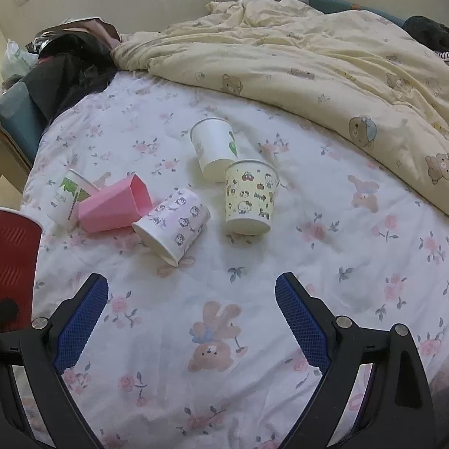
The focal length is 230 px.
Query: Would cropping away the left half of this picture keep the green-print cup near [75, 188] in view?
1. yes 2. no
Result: 2
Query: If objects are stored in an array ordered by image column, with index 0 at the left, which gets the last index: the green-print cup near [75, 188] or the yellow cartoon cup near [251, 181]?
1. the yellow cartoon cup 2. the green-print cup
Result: 1
